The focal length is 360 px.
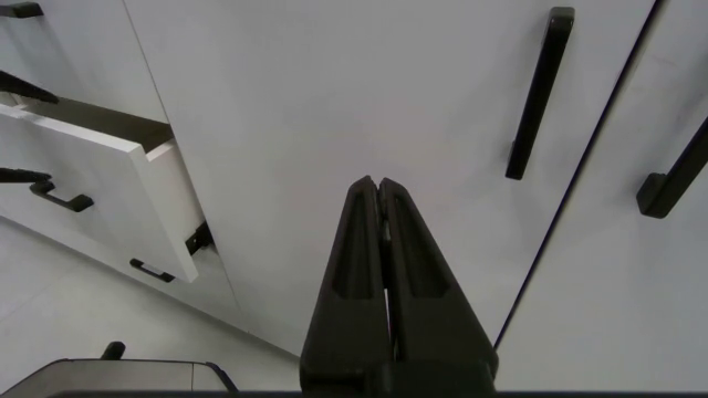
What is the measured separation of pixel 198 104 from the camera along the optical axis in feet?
1.159

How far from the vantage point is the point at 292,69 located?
0.286 meters

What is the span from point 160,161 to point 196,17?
183 mm

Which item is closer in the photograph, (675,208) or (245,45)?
(675,208)

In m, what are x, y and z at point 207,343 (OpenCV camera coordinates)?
(-0.306, 0.296, 0.756)

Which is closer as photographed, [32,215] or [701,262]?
[701,262]

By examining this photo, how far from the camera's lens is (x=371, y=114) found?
10.91 inches

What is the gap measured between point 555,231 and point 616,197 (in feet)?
0.153

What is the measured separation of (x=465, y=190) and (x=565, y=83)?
10.2 cm

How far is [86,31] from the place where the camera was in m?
0.360

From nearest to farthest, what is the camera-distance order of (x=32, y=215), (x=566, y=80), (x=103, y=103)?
1. (x=566, y=80)
2. (x=103, y=103)
3. (x=32, y=215)

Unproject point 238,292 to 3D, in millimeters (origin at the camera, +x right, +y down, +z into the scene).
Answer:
(-183, 144, 576)

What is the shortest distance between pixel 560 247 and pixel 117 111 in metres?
0.491

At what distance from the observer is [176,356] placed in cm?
74.2

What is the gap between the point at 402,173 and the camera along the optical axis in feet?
0.977

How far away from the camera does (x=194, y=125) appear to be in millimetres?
375

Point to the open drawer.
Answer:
(100, 166)

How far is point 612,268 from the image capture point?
0.863 feet
